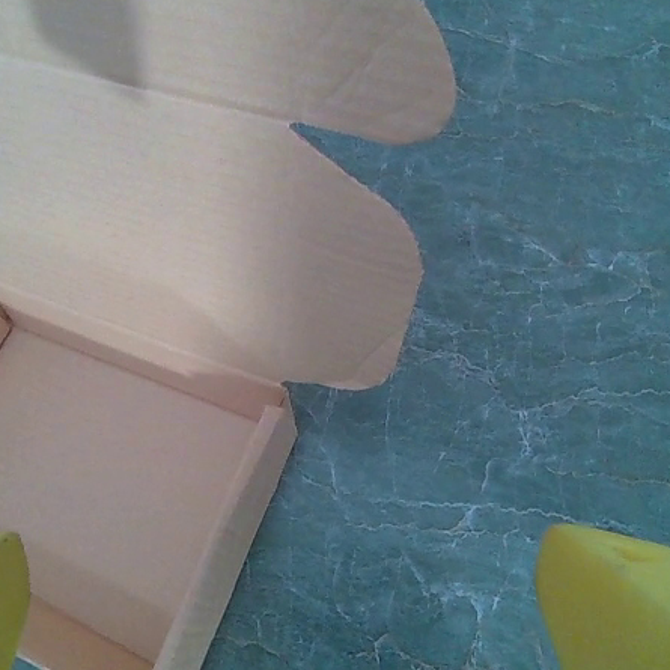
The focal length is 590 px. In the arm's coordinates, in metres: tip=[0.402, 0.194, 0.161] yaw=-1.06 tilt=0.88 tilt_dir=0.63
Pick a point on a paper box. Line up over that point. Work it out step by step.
Paper box: pixel (85, 136)
Spot straight below the gripper: (328, 579)
Gap right in the image ~ -0.054 m
Gap up in the image ~ 0.107 m
Image right, in the arm's axes = (cos(yaw), sin(yaw)) = (cos(-1.06), sin(-1.06)) = (0.489, -0.872)
Image up, in the arm's axes = (-sin(yaw), cos(yaw)) = (0.872, 0.489)
Move = gap right * image right + gap up * image up = -0.054 * (0.489, -0.872) + 0.107 * (0.872, 0.489) = (0.067, 0.099) m
New position = tip + move = (0.402, 0.194) + (0.067, 0.099) = (0.469, 0.293) m
Length of the move = sqrt(0.067**2 + 0.099**2) = 0.120 m
Lined up before moving (within 0.02 m)? 0.120 >= 0.02, so no
